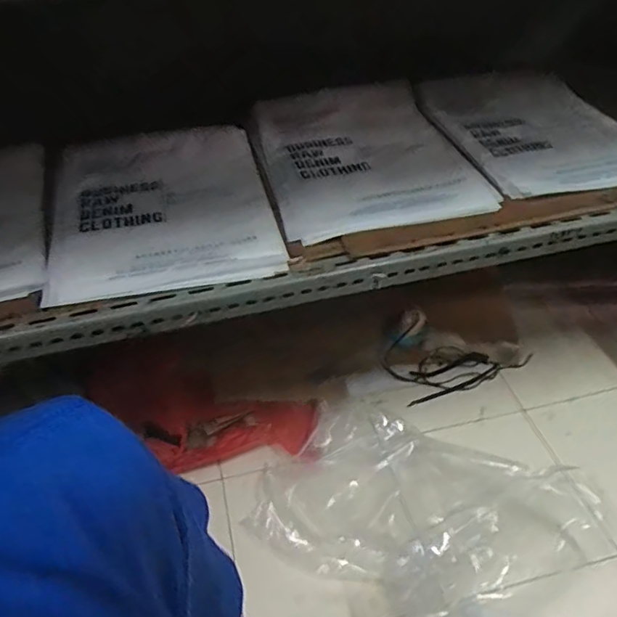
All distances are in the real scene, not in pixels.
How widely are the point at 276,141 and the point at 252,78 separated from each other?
0.391 feet

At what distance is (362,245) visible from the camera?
789 mm

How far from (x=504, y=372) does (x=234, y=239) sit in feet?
2.201

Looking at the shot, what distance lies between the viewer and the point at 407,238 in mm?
791

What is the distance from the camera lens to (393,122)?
103.1cm

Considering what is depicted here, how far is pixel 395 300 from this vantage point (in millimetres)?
1173

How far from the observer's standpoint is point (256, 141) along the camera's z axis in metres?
0.993

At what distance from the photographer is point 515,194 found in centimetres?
85.5

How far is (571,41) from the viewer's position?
4.232 feet

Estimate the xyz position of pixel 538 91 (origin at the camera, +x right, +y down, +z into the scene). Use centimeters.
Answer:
(44.9, -42.4, 110.8)

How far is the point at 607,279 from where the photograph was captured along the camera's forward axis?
4.462 ft

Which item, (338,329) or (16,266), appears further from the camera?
(338,329)

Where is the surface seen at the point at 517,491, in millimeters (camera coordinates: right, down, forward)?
(324, 282, 879)

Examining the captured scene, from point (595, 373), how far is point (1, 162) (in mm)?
1166

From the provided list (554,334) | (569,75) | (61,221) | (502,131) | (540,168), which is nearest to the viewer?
(61,221)

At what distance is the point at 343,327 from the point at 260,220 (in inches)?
15.80

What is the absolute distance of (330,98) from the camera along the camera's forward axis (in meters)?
1.047

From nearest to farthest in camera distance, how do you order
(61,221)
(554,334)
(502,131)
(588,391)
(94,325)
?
(94,325)
(61,221)
(502,131)
(588,391)
(554,334)

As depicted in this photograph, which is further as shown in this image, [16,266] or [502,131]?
[502,131]

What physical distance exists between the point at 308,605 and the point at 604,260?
1.072 meters

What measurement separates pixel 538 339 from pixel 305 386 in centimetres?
52.2

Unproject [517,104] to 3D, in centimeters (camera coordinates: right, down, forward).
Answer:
(39.5, -38.6, 107.7)

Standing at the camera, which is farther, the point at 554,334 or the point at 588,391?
the point at 554,334
